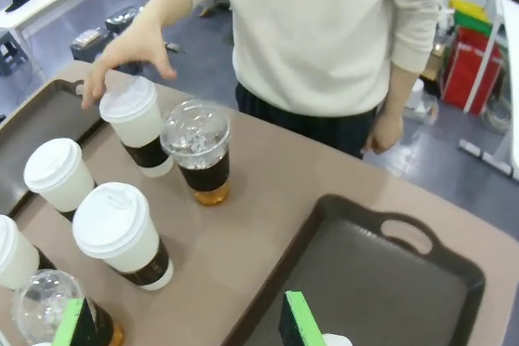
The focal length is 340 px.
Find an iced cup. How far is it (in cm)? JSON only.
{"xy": [195, 134], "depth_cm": 39.6}
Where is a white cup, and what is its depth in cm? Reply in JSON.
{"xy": [57, 174], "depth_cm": 39.7}
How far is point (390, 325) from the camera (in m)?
0.382
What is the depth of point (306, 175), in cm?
53.5
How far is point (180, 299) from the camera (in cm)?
45.4
